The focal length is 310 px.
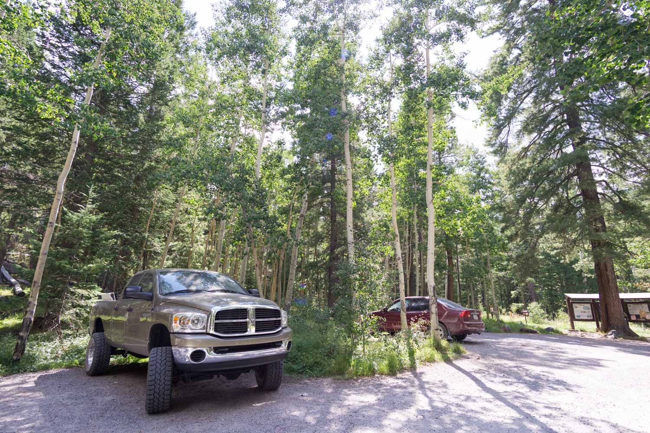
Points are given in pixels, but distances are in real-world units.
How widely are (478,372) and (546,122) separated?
1435 centimetres

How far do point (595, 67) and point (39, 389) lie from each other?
455 inches

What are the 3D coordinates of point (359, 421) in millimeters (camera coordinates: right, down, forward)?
(444, 2614, 3900)

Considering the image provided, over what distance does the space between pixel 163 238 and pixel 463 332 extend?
50.7 ft

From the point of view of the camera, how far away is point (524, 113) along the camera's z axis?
53.4 feet

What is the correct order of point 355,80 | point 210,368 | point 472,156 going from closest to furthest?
1. point 210,368
2. point 355,80
3. point 472,156

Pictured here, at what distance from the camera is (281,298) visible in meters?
27.6

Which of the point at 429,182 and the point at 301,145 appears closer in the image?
the point at 429,182

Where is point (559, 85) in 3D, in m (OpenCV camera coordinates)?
(10.31, -5.77, 13.48)

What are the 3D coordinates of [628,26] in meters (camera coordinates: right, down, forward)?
(5.19, -3.24, 5.22)

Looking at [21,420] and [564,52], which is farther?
[564,52]

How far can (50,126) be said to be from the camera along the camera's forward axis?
10938 mm

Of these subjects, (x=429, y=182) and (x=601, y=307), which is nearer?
(x=429, y=182)

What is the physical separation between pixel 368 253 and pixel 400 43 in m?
7.25

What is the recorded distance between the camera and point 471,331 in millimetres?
10102

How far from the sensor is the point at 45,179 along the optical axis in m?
12.5

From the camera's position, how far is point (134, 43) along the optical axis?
29.6 ft

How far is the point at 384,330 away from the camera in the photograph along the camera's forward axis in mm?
11656

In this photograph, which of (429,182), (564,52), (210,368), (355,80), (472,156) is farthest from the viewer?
(472,156)

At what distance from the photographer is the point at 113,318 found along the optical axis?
579 cm

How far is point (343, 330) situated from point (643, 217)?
14164 mm

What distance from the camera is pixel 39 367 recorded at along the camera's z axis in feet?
22.3

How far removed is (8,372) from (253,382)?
5.32 meters
